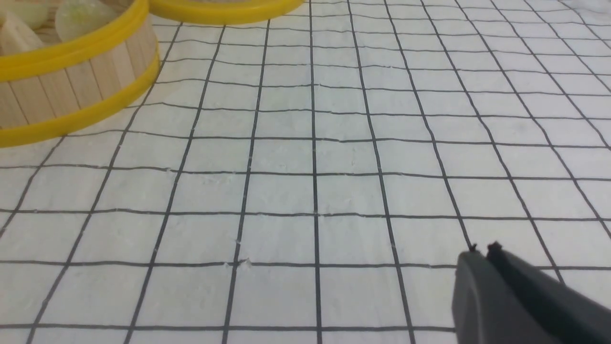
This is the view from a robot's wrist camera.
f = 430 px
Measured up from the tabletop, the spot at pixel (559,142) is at 0 mm.
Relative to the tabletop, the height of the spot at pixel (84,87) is 33 mm.
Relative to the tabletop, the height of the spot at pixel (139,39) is 44 mm.
